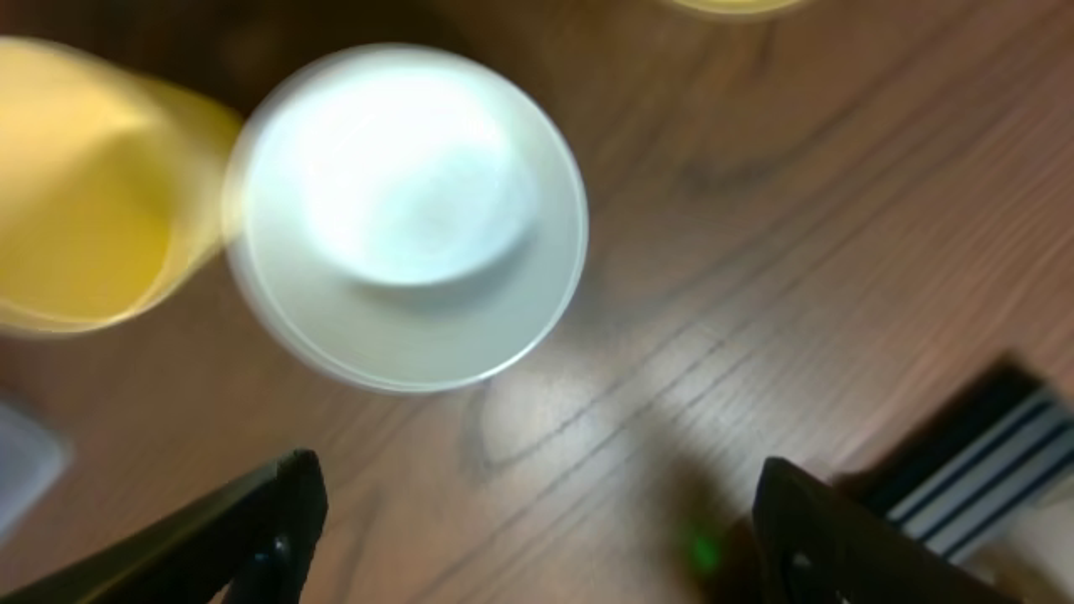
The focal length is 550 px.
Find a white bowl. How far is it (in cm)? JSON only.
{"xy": [408, 192], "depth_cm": 22.2}
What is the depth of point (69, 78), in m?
0.139
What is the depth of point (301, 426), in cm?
25.0
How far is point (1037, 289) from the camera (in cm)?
26.2
